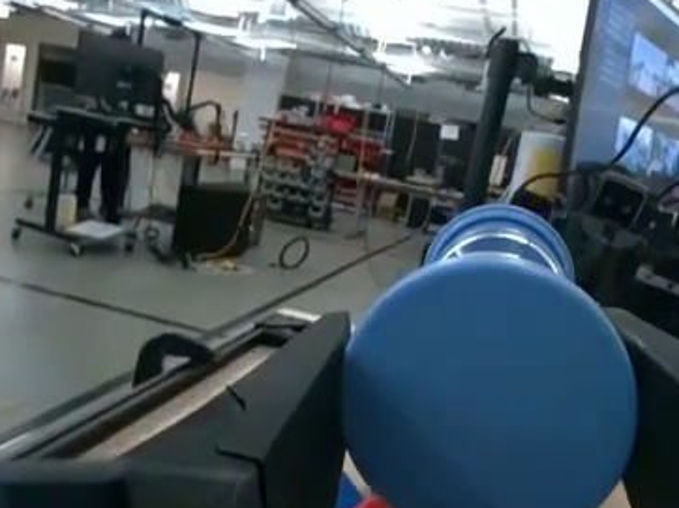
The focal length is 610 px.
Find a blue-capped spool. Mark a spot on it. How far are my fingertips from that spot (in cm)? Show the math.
Where the fingertips would meet: at (478, 334), depth ≈ 11.0 cm
Blue-capped spool: at (488, 390), depth ≈ 8.3 cm
Forward = object depth - fingertip depth = 8.3 - 11.0 = -2.7 cm
Right of the fingertips ≈ -0.1 cm
Down from the fingertips ≈ 0.3 cm
Distance = √(forward² + right² + down²) = √((-2.7)² + (-0.1)² + 0.3²) = 2.7 cm
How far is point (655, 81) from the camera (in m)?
1.212
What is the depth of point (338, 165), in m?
5.771
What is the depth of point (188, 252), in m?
4.338
